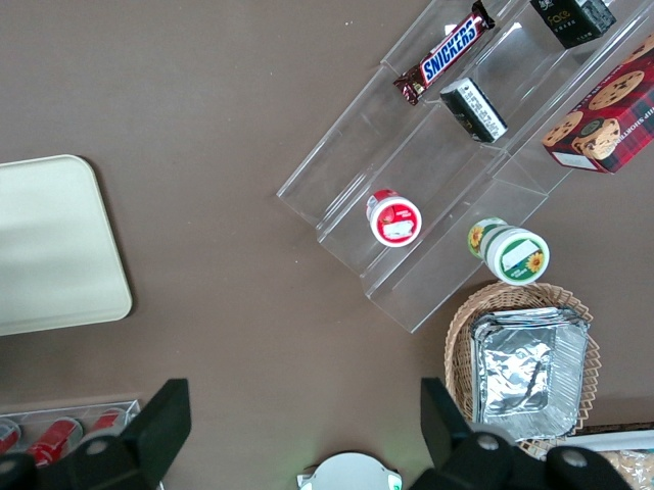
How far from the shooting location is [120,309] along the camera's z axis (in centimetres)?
63.5

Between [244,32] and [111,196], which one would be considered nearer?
[244,32]

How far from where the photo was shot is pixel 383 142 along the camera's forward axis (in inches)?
22.85

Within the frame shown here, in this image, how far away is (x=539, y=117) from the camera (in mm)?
552

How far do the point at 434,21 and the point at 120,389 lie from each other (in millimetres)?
739

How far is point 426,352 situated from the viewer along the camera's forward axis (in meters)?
0.679

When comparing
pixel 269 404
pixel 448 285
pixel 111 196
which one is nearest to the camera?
pixel 448 285

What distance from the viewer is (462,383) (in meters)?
0.651

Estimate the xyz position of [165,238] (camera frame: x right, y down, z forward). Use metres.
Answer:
(-0.253, -0.005, 0.610)

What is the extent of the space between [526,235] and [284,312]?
393mm

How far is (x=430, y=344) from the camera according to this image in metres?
0.676

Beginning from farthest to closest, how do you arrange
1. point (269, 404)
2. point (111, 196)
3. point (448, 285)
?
point (269, 404)
point (111, 196)
point (448, 285)

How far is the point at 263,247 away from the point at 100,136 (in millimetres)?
270

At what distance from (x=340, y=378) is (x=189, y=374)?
25.0 cm

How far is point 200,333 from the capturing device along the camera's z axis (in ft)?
2.149

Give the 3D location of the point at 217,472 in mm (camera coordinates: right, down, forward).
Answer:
(-209, 415, 734)

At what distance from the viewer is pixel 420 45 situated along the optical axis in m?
0.539

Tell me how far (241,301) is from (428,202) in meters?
0.328

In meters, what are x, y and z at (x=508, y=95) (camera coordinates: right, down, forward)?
(0.240, -0.201, 0.558)

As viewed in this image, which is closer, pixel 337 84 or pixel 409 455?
pixel 337 84

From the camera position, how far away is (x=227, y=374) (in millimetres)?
675

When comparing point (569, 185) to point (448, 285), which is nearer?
point (448, 285)

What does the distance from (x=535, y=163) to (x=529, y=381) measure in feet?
1.066
